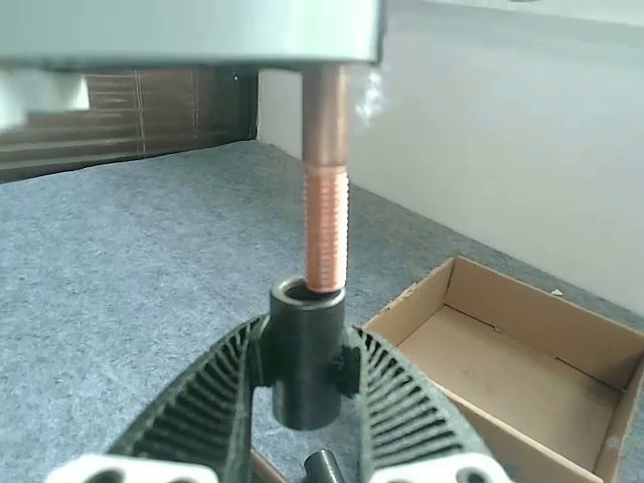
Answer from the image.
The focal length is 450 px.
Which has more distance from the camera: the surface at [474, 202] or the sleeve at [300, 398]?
The surface at [474, 202]
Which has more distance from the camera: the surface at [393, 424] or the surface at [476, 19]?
The surface at [476, 19]
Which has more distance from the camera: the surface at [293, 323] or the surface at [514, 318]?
The surface at [514, 318]
